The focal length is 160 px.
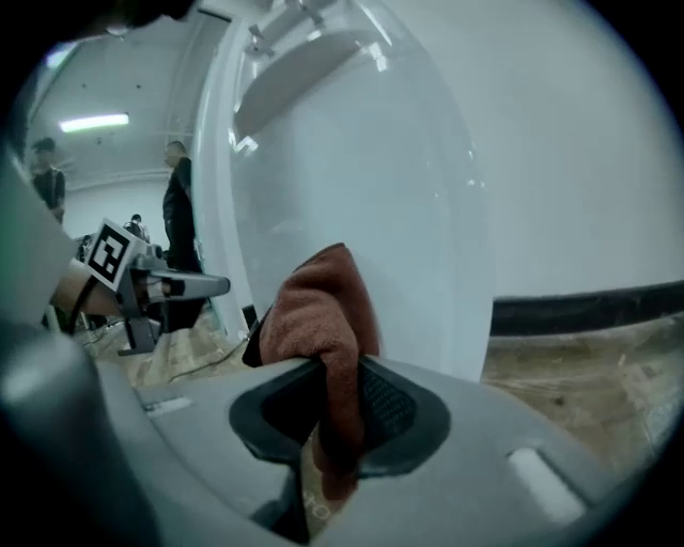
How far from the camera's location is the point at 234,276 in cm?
56.1

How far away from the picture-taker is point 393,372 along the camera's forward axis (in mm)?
77

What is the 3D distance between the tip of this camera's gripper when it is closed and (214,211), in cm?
69.8

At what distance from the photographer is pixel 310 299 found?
0.110 m

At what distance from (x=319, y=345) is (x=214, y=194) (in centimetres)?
72.4

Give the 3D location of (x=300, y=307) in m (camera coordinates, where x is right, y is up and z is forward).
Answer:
(-0.029, -0.022, 0.108)

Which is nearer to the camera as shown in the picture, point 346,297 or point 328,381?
point 328,381

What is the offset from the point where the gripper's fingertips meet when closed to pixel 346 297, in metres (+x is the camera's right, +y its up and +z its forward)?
(0.010, 0.037, 0.011)

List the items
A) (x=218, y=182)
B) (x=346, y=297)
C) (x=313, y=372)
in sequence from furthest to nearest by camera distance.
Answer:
(x=218, y=182), (x=346, y=297), (x=313, y=372)

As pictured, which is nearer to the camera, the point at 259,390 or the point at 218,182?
the point at 259,390

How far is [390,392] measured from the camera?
0.219 ft

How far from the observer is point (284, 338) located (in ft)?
0.328

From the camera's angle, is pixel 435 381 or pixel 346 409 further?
pixel 346 409

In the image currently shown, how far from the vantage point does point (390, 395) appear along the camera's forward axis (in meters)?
0.067

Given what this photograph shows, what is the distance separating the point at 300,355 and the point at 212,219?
68.2 centimetres

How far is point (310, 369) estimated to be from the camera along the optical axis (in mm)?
82

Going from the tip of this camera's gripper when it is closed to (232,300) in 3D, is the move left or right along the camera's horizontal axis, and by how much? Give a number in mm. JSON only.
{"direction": "left", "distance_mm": 432}

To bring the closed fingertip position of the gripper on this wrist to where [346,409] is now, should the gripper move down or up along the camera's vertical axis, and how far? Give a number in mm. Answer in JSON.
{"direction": "down", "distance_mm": 37}

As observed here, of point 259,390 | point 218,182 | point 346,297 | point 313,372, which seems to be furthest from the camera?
point 218,182

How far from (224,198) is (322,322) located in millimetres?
684

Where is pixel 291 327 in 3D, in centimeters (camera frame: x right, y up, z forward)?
(-3.4, -3.5, 10.1)

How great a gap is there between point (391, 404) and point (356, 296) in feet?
0.240

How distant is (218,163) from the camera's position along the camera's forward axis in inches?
18.69

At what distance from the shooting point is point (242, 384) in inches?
2.19

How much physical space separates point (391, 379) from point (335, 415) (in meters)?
0.057

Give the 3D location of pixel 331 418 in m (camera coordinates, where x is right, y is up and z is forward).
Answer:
(-0.008, -0.100, 0.091)
